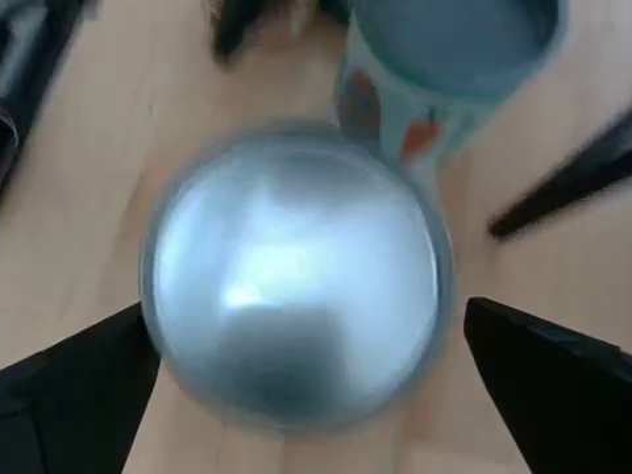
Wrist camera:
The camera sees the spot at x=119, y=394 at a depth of 78 mm.
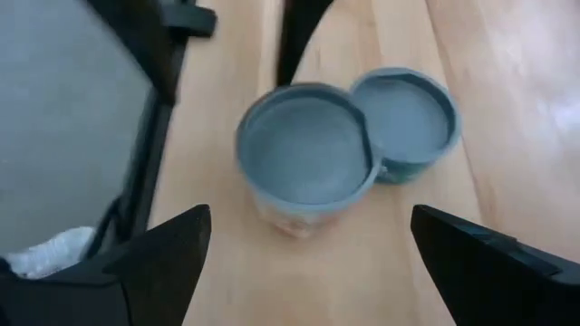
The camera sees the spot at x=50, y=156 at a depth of 1078 mm.
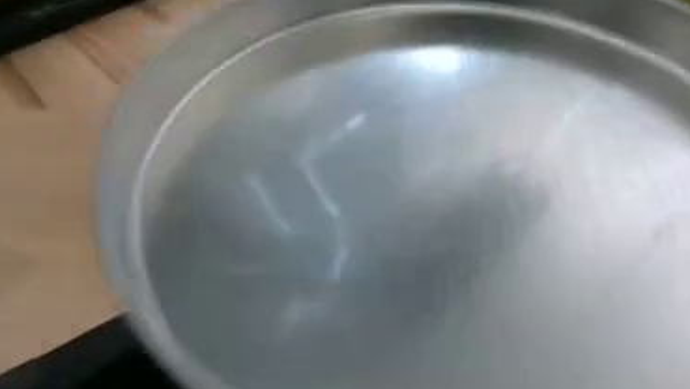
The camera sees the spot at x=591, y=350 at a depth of 78 mm.
